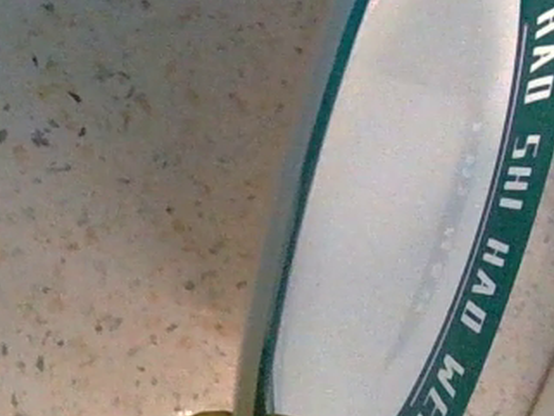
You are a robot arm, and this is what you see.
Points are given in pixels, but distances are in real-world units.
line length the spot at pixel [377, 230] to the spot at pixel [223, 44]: 6 centimetres
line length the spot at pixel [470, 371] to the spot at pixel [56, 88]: 15 centimetres
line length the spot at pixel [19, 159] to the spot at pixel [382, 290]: 10 centimetres
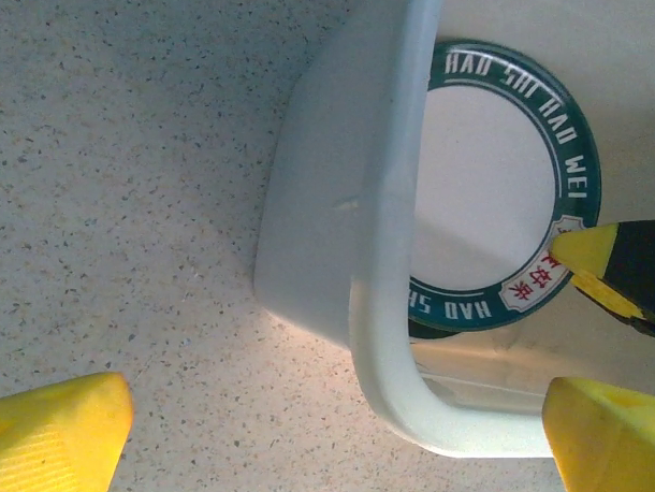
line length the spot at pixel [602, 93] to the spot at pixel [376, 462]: 32 centimetres
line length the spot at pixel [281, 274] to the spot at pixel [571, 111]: 21 centimetres
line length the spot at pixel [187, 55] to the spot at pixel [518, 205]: 24 centimetres
